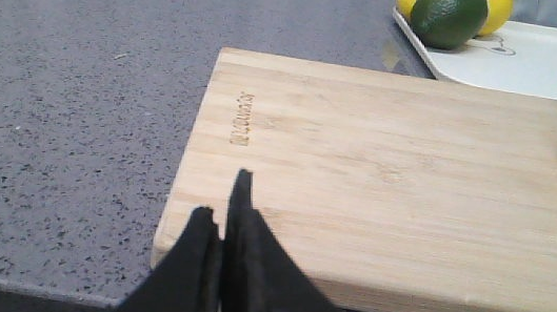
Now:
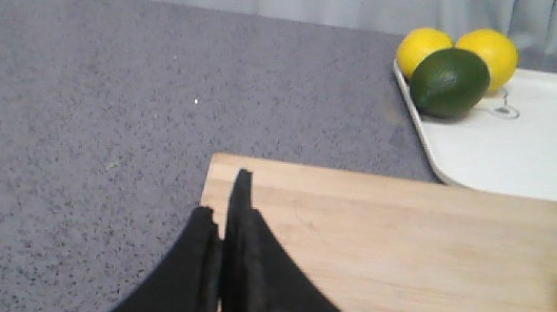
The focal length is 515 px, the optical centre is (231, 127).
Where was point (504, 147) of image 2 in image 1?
[504, 71]
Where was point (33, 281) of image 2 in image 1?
[43, 121]
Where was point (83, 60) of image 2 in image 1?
out of view
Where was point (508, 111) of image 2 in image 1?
[504, 50]
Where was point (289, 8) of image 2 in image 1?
out of view
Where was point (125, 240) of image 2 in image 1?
[135, 103]
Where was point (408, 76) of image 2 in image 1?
[407, 14]
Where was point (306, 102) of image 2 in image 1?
[309, 32]
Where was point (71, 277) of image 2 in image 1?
[81, 122]
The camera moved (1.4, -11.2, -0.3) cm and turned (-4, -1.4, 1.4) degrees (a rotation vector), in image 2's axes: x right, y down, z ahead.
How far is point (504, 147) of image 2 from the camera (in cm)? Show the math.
Same point in image 1: (504, 71)
Lens distortion: small
With the camera's turn undone = (504, 71) rotated by (4, 1.4, -1.4) degrees = (521, 26)
Disparity in y = 26 − 147 = -121 px
Pixels from centre = 26 − 127 = -101 px
Depth = (focal length × move down − pixels from centre × move ahead) ÷ disparity = (515 × (-11.2) − (-101) × (-0.3)) ÷ (-121) = (-5768 − 30.3) ÷ (-121) = -5798.3 ÷ (-121) = 47.9 cm
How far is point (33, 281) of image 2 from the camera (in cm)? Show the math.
Same point in image 1: (43, 121)
Lens distortion: small
With the camera's turn undone = (43, 121) rotated by (4, 1.4, -1.4) degrees = (56, 90)
Disparity in y = 90 − 281 = -191 px
Pixels from centre = 90 − 127 = -37 px
Depth = (focal length × move down − pixels from centre × move ahead) ÷ disparity = (515 × (-11.2) − (-37) × (-0.3)) ÷ (-191) = (-5768 − 11.1) ÷ (-191) = -5779.1 ÷ (-191) = 30.3 cm
